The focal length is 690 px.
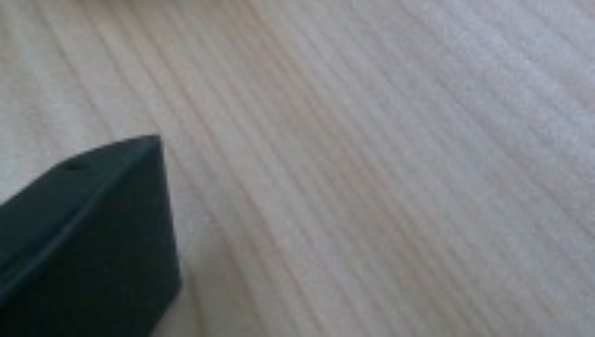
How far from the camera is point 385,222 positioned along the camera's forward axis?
0.105 metres

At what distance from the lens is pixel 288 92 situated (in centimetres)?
11.7

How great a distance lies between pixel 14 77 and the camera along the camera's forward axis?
0.126 m

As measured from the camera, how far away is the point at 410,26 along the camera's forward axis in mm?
117

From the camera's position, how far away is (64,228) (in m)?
0.070

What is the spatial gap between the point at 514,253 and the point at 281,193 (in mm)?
37

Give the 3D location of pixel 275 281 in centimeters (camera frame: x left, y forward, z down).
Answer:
(0.3, 10.5, 1.7)

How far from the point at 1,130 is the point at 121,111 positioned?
1.9 cm

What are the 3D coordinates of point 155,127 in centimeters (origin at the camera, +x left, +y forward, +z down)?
(2.2, 11.8, -0.7)

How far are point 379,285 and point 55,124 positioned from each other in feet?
0.195

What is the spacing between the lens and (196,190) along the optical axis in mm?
113

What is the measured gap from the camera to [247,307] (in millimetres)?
104

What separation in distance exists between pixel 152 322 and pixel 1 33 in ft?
0.232

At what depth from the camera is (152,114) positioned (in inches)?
4.68

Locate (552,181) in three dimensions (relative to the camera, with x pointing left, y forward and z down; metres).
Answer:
(-0.040, 0.103, 0.002)

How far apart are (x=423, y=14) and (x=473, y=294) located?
5.0 cm

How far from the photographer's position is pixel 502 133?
0.352 feet
